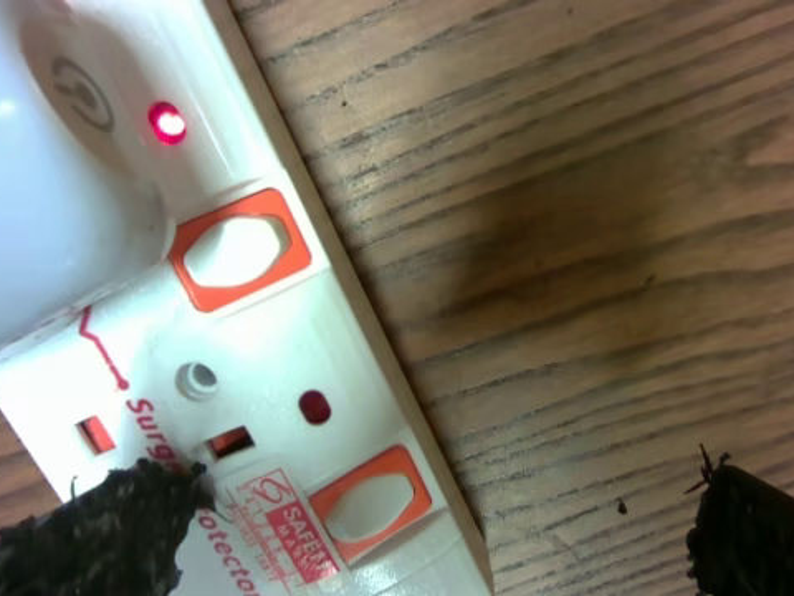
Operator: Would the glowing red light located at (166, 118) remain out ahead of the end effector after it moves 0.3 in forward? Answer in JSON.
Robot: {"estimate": true}
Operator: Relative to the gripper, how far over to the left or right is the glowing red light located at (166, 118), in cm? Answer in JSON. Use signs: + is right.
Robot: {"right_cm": -5}
